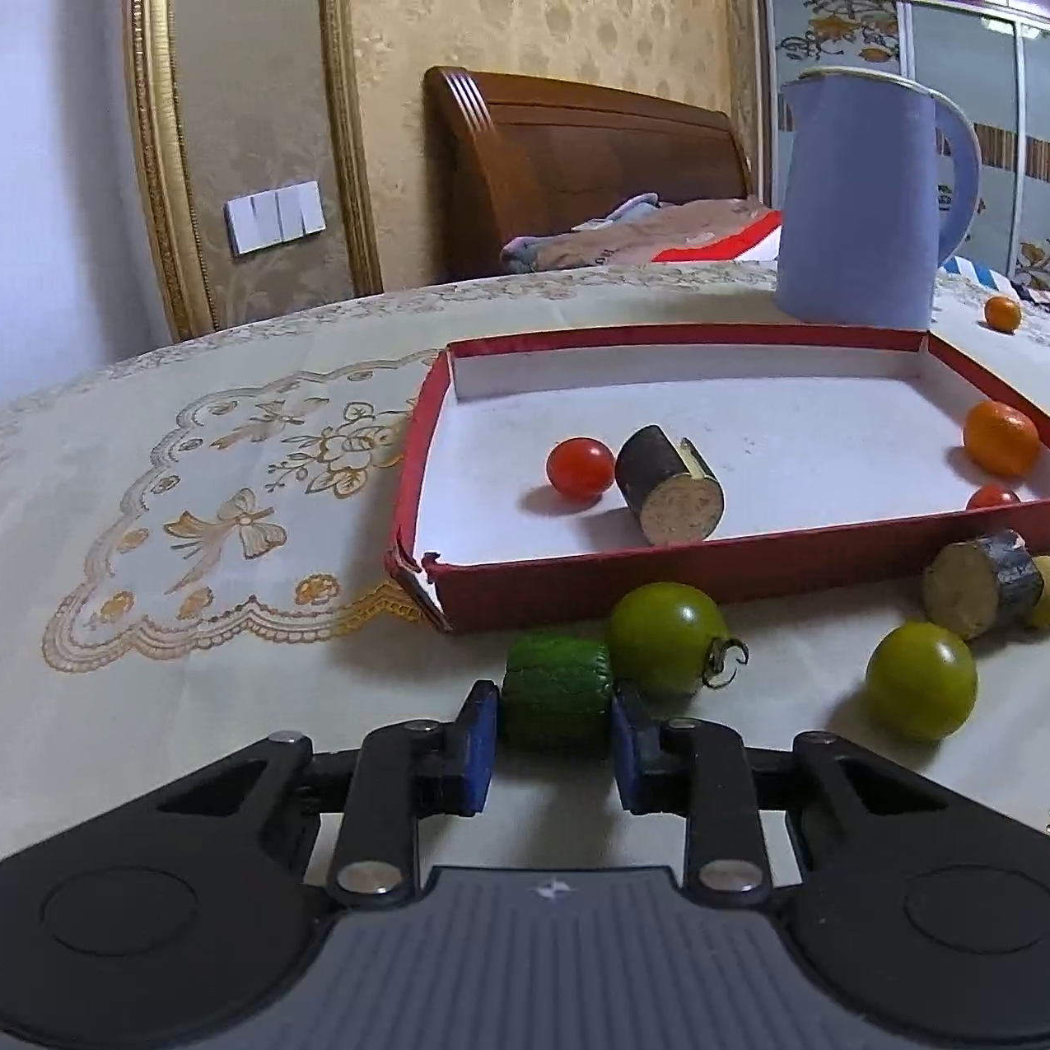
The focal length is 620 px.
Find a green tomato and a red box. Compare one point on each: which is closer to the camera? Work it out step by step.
Green tomato: pixel (667, 639), depth ≈ 15.8 cm
Red box: pixel (764, 569), depth ≈ 19.1 cm
Depths: 15.8 < 19.1
Closer: green tomato
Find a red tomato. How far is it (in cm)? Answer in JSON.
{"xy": [581, 468], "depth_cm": 24.3}
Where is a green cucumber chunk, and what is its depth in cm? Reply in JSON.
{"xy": [556, 690], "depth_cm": 14.4}
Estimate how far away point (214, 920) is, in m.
0.05
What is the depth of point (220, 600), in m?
0.22
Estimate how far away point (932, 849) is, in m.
0.06
